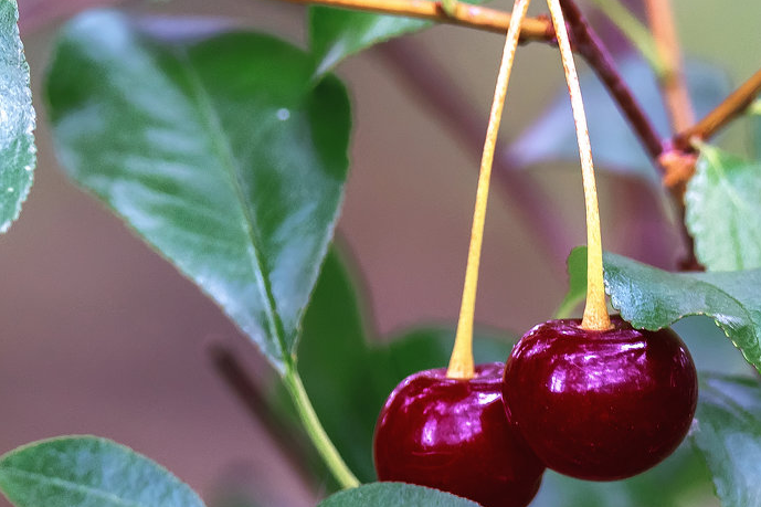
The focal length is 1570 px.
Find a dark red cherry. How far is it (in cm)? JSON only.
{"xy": [600, 397], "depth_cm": 14.7}
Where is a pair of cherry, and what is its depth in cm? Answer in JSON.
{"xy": [540, 415], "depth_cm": 14.9}
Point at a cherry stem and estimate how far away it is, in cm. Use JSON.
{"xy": [483, 187], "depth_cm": 15.7}
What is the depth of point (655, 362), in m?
0.150
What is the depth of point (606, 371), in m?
0.148
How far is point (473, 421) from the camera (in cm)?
16.0
